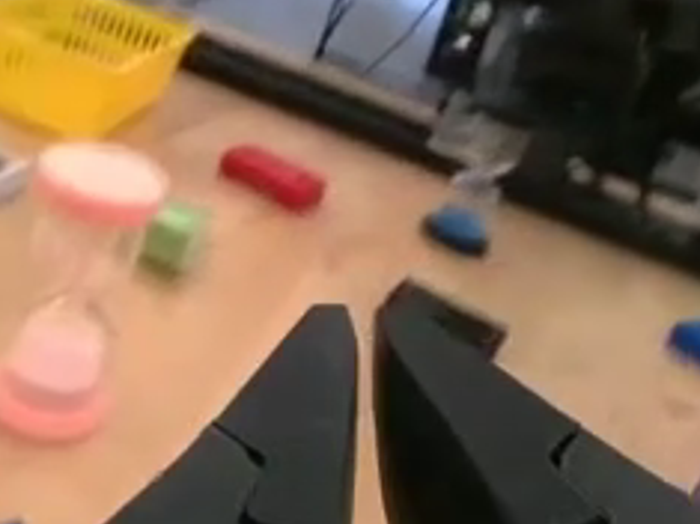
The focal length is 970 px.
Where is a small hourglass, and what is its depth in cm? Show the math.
Location: (96, 180)
Edges: (31, 435), (109, 144)
Size in pixels = √((109 − 31)² + (435 − 144)²) = 301 px
Physical size ≈ 10.7 cm
Depth = focal length × physical size ÷ size in pixels = 970 × 10.7 ÷ 301 = 34.5 cm
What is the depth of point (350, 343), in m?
0.095
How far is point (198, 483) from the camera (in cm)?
6.6
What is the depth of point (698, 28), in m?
0.515
